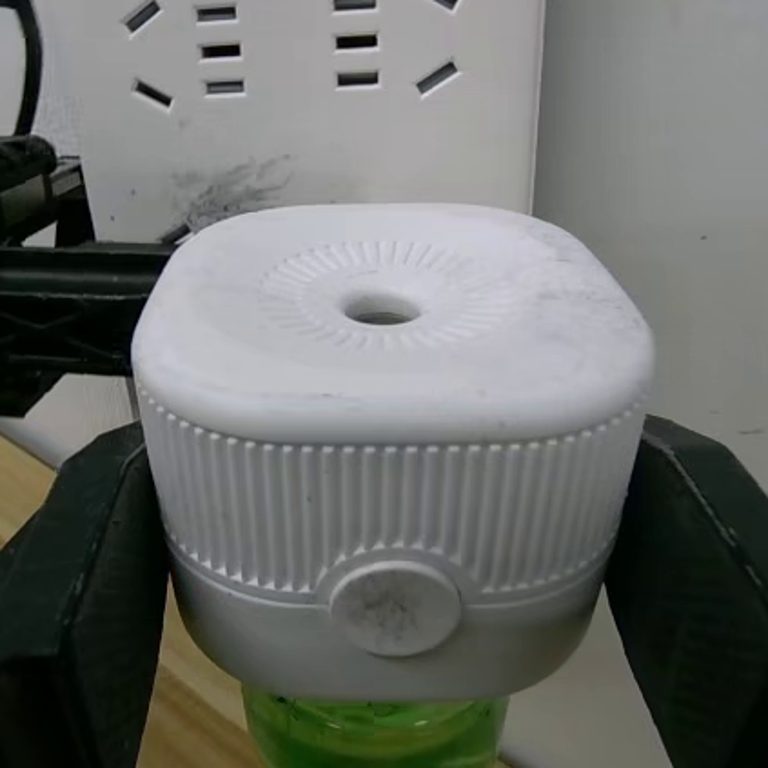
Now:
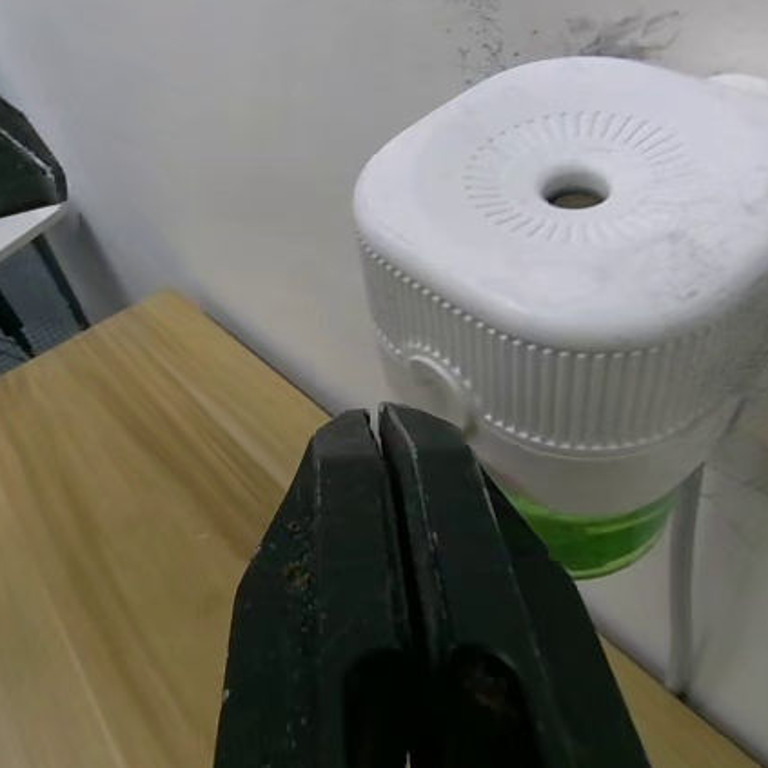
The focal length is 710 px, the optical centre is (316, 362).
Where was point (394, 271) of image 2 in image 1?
moved
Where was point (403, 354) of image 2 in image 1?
moved
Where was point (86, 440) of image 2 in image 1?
out of view
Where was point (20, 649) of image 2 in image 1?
out of view
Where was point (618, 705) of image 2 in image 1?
on the gripper
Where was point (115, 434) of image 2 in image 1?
out of view
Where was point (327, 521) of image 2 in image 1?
on the gripper
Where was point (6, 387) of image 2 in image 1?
out of view
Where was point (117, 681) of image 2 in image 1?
out of view
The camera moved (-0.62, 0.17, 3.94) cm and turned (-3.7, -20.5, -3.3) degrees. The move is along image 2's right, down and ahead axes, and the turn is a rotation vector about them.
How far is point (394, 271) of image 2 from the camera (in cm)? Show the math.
In image 1: it moved, so can't triangulate
Depth by eye ≈ 10.2 cm
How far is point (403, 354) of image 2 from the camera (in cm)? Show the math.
In image 1: it moved, so can't triangulate
Depth by eye ≈ 11.3 cm
